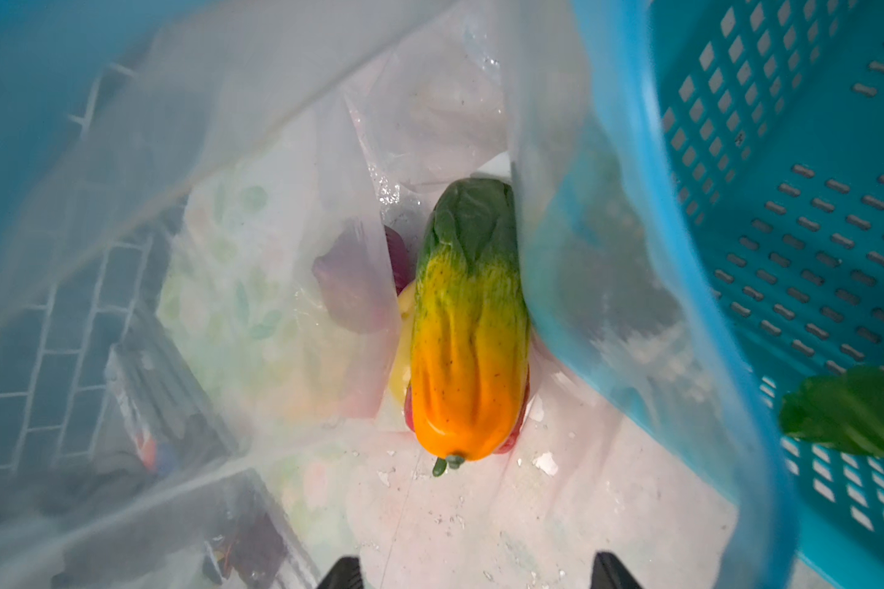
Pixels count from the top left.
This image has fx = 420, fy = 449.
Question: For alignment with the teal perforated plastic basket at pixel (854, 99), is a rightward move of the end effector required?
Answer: yep

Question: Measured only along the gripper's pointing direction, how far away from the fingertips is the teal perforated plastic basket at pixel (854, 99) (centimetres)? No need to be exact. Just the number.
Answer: 15

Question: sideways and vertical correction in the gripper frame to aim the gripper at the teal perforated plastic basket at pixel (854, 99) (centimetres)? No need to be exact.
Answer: right 18, up 9

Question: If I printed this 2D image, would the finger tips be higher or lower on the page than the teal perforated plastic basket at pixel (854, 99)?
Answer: lower

